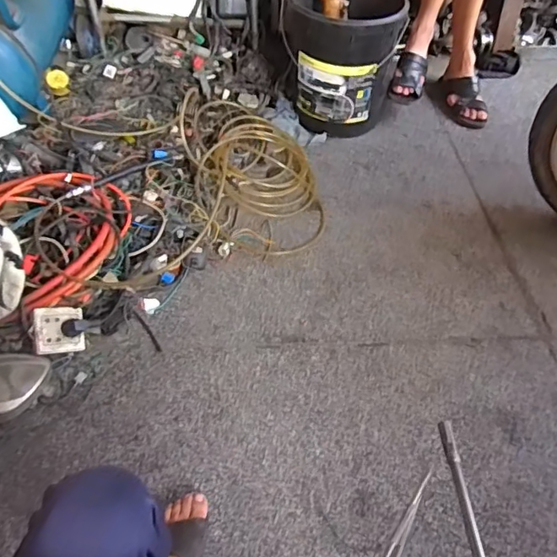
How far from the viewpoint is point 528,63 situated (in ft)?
6.067

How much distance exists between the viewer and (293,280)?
1.166 metres

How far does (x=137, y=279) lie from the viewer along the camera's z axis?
1.102 m

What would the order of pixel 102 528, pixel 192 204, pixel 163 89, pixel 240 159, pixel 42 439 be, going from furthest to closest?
pixel 163 89 > pixel 240 159 > pixel 192 204 > pixel 42 439 > pixel 102 528

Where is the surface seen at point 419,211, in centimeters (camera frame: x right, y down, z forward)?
(36.0, -17.1, 130.8)

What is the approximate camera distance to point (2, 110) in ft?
4.191

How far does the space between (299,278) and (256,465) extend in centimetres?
42.7

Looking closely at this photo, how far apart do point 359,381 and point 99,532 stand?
66.2cm

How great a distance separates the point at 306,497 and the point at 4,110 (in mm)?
1113

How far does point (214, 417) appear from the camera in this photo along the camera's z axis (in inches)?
37.78

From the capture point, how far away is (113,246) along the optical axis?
42.63 inches

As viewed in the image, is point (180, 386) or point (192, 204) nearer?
point (180, 386)

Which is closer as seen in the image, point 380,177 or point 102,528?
point 102,528

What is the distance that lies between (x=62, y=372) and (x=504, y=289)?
3.081 feet

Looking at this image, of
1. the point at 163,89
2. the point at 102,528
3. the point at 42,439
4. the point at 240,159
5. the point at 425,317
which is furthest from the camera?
the point at 163,89

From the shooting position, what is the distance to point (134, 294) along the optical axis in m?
1.096

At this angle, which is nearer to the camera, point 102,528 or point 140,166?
point 102,528

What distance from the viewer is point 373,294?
1128mm

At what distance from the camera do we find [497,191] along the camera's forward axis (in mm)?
1361

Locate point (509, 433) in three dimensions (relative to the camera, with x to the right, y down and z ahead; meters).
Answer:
(0.424, 0.284, 0.929)

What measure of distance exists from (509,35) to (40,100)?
1548mm

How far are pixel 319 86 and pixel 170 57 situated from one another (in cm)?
50.2

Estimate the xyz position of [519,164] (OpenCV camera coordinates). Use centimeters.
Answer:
(68.9, -32.4, 144.4)
